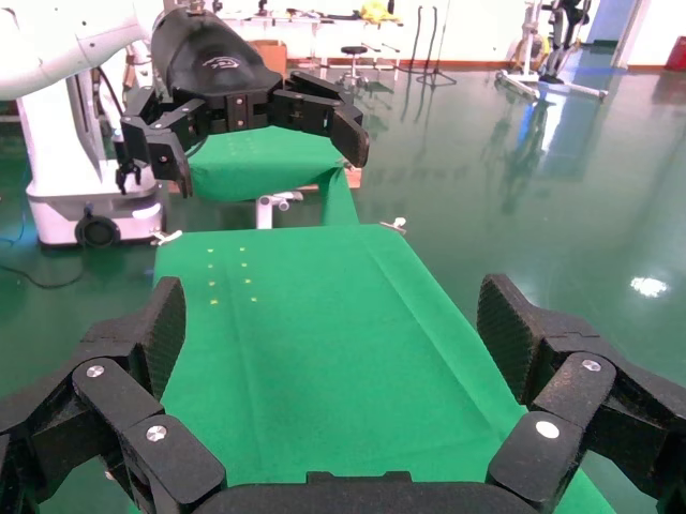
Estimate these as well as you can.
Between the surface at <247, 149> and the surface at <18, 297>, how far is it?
1.01 metres

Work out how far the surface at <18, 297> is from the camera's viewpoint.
That's 1.58 metres.

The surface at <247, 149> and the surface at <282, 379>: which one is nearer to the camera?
The surface at <282, 379> is nearer the lens.

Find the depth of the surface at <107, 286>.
That's 1.66 metres.

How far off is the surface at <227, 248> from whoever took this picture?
Roughly 0.98 metres from the viewpoint.

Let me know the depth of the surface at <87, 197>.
Looks like 1.67 metres.

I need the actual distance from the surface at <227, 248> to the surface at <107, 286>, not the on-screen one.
About 0.93 metres.

